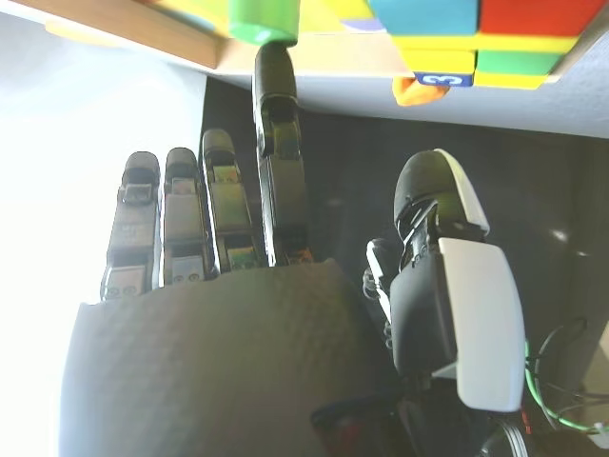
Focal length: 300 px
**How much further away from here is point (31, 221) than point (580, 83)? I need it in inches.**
About 2.9 inches

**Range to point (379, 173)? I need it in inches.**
About 27.1 inches

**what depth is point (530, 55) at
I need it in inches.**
About 4.2 inches

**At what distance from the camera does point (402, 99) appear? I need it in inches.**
About 11.2 inches

